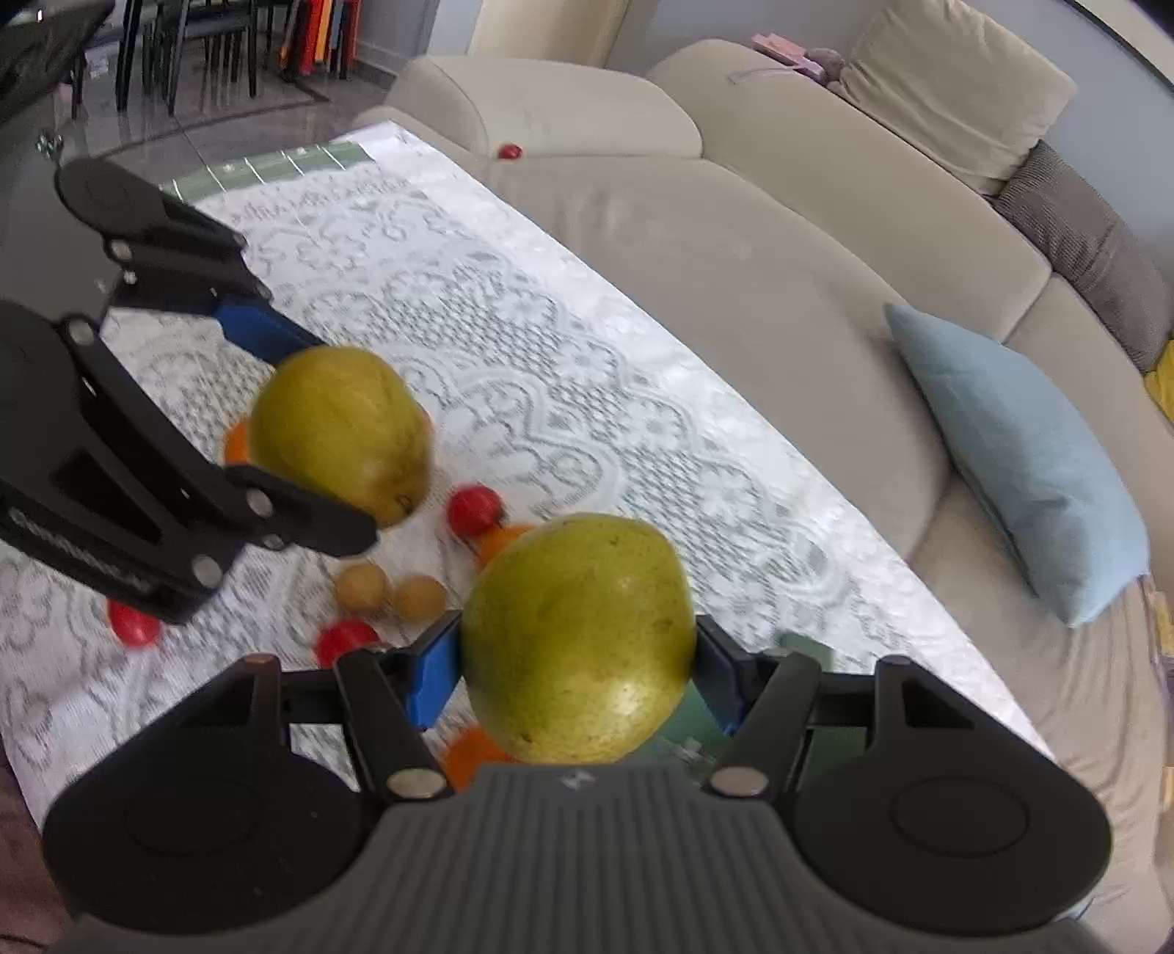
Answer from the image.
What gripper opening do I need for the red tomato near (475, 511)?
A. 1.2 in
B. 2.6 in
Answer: A. 1.2 in
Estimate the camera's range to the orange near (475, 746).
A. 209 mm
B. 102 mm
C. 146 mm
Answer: A. 209 mm
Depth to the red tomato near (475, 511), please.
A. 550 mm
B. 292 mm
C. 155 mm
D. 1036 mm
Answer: B. 292 mm
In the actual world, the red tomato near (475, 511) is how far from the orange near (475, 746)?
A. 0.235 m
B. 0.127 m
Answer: B. 0.127 m
